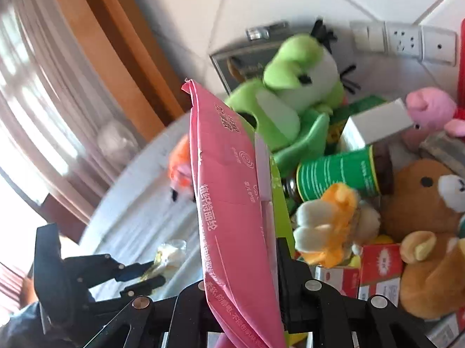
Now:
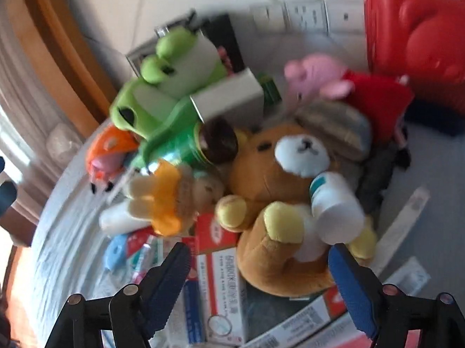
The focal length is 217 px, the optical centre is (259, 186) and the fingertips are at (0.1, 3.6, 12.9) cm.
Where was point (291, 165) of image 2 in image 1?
[452, 202]
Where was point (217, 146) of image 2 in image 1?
[386, 176]
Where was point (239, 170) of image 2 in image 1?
[404, 203]
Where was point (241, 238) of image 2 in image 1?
[410, 269]
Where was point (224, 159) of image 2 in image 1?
[387, 190]
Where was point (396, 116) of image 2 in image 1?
out of view
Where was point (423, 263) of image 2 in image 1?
out of view
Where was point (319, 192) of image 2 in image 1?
out of view
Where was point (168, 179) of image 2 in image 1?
[344, 208]
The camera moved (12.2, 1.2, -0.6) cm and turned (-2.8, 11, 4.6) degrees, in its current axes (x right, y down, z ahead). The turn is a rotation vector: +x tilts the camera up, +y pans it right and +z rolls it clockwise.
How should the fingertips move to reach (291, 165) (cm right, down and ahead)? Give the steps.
Same point in image 1: (452, 202)
Lens distortion: too large to triangulate
Depth by eye ≈ 17.8 cm
Right of the camera = (x - centre x) · depth / focal length = (291 - 259) · 17.8 / 217 = 2.6 cm
Down from the camera = (y - centre y) · depth / focal length = (165 - 186) · 17.8 / 217 = -1.7 cm
Offset = (right, down, depth) - fingertips = (2.6, -1.7, 17.8) - (0.1, 3.6, 12.9) = (2.5, -5.3, 4.9) cm
Would the fingertips close on that exact spot? no
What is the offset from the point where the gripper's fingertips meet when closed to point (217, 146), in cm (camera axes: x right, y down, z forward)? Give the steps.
Same point in image 1: (386, 176)
Lens distortion: too large to triangulate
Depth by eye ≈ 20.3 cm
Right of the camera ≈ -4.1 cm
Down from the camera ≈ -3.8 cm
Offset = (right, down, depth) - fingertips = (-4.1, -3.8, 20.3) - (0.1, 3.6, 12.9) = (-4.2, -7.4, 7.4) cm
Would the fingertips close on that exact spot? no
